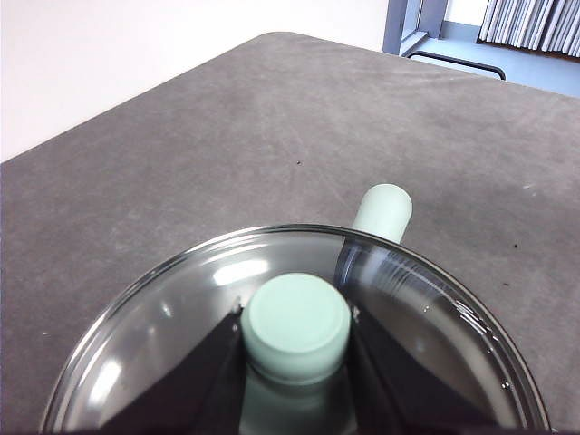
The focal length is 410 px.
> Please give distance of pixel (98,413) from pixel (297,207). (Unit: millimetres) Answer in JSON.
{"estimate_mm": 303}
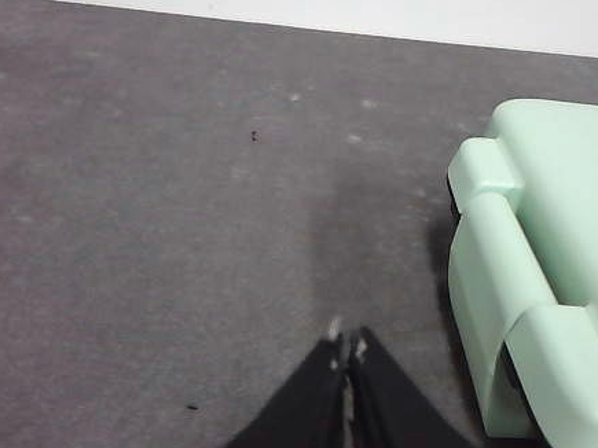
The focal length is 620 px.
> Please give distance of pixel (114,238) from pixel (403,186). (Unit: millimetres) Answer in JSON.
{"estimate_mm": 185}
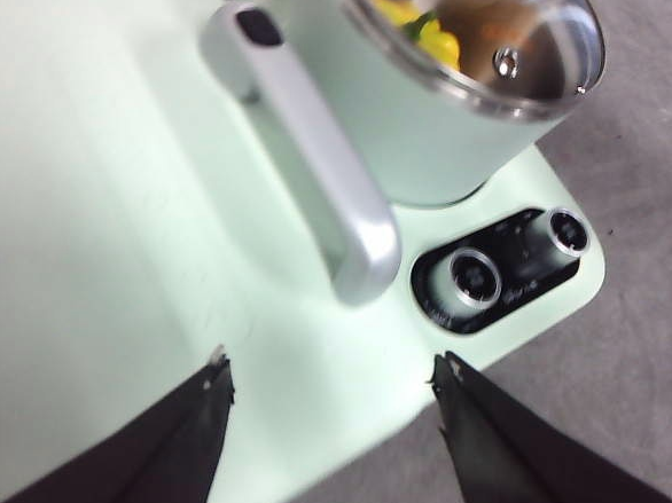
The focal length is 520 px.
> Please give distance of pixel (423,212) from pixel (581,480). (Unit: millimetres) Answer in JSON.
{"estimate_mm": 231}
